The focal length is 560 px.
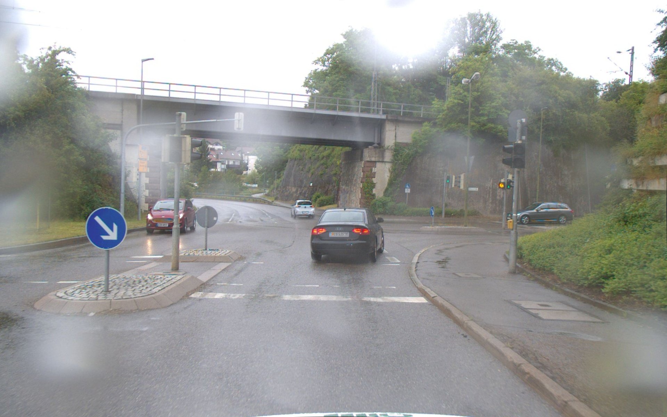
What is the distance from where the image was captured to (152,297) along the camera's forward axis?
8152mm

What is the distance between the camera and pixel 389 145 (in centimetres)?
4808

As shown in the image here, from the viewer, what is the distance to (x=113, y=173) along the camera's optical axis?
34216mm

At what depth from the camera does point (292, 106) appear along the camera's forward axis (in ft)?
150

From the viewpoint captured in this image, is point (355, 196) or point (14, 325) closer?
point (14, 325)

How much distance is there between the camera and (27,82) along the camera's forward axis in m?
32.5

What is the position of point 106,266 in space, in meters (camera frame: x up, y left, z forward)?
(-1.41, 5.60, 13.52)

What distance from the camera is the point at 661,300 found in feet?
24.6

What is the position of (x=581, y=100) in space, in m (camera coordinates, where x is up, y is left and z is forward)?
(8.03, -19.47, 45.09)

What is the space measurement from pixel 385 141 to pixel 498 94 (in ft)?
32.6

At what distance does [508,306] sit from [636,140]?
9436mm

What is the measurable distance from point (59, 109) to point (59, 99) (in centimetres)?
91

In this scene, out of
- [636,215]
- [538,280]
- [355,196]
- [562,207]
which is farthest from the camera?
[355,196]

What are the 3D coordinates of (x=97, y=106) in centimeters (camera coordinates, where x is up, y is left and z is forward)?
(712, 1831, 4246)

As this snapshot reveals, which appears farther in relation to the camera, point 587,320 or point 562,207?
point 562,207

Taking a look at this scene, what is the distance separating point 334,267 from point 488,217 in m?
31.3

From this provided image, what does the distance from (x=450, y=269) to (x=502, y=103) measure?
3304 centimetres

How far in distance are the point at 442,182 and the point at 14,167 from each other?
30066 millimetres

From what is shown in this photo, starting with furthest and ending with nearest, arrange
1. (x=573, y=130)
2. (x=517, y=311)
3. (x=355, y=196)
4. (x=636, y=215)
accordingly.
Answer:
(x=355, y=196) → (x=573, y=130) → (x=636, y=215) → (x=517, y=311)

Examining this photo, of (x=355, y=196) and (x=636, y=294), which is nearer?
(x=636, y=294)

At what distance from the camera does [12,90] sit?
31900mm

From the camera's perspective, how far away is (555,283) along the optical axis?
10563 mm

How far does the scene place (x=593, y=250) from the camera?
10.8 metres
